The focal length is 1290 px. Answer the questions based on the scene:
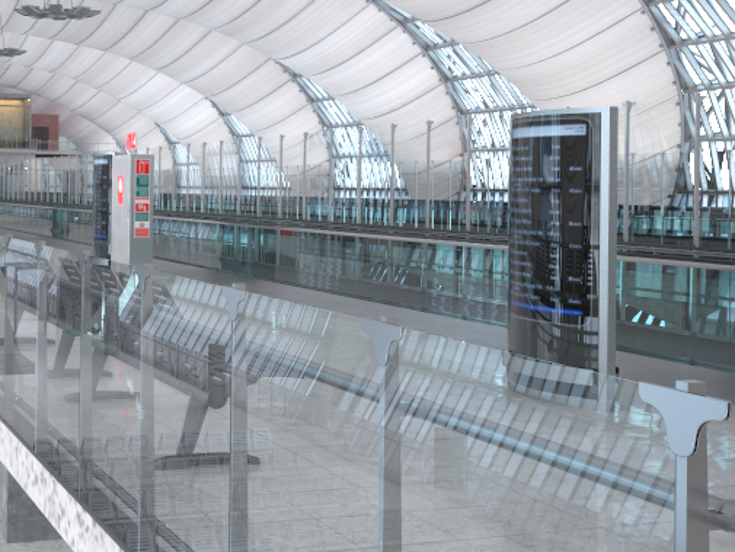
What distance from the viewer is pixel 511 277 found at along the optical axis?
8964mm

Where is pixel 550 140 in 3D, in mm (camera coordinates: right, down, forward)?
(1168, -872, 8406)

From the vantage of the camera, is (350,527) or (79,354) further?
(79,354)

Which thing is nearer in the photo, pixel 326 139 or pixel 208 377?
pixel 208 377

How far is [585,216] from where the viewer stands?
8.23 m

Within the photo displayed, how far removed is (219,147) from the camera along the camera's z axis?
22875 mm

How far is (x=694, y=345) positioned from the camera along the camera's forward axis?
30.2ft

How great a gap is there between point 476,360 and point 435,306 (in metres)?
10.1

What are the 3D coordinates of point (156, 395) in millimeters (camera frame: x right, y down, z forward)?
(-722, 409, 4407)

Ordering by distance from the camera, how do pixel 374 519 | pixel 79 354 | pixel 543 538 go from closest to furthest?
pixel 543 538, pixel 374 519, pixel 79 354

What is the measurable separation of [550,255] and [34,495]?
3.68 meters

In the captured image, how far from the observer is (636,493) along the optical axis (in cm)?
204

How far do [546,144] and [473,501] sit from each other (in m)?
6.17

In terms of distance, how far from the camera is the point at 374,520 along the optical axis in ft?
9.41

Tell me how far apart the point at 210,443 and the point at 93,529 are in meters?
1.66

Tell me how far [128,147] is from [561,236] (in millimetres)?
11178

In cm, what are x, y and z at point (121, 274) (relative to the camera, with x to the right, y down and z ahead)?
(-93, 0, 483)

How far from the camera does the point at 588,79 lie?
56.1 metres

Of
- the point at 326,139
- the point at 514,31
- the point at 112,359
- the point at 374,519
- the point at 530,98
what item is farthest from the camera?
the point at 530,98

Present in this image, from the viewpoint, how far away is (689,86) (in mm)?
54838

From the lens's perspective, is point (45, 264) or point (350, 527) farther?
point (45, 264)

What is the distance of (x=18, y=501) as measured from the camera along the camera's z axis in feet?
75.8

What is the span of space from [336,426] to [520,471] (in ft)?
2.58
